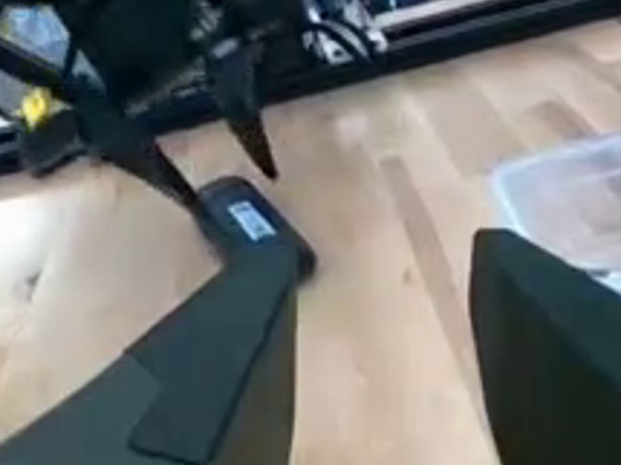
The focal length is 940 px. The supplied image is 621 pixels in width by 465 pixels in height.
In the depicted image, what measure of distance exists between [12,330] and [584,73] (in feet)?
1.324

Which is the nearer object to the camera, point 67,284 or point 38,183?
point 67,284

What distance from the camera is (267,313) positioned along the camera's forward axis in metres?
0.083

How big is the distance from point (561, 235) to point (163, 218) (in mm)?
258

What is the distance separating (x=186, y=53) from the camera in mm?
518

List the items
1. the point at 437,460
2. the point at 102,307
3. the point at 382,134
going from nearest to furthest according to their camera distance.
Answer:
the point at 437,460
the point at 102,307
the point at 382,134

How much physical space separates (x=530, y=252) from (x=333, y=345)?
331mm

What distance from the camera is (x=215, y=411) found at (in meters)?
0.067

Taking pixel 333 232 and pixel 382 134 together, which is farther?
pixel 382 134

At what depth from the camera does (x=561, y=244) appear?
18.02 inches

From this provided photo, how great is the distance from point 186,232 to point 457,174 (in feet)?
0.546

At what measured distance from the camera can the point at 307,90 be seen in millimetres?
747

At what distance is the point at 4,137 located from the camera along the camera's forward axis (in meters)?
0.797

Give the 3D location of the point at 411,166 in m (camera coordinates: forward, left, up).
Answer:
(0.580, -0.062, 0.042)

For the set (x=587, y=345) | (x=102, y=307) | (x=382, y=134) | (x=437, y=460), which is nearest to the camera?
(x=587, y=345)

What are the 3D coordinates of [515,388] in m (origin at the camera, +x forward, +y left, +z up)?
(0.093, -0.020, -0.015)

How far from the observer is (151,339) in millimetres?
78

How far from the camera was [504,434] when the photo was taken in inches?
3.85

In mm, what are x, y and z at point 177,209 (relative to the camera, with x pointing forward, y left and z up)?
(614, 86, 16)

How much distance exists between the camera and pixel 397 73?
74.0cm

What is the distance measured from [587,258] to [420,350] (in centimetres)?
9.6

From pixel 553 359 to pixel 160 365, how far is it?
0.111 ft

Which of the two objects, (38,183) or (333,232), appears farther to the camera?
(38,183)
